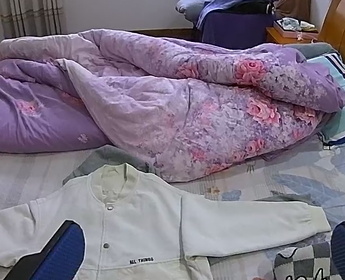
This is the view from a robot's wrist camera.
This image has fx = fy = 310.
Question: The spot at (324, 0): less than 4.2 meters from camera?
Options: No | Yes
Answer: Yes

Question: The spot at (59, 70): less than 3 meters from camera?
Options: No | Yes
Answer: Yes

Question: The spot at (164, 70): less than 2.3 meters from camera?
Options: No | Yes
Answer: Yes

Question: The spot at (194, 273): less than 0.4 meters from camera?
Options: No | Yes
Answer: No

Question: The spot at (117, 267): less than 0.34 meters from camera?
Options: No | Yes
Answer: No

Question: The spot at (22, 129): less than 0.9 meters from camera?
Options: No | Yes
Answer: No

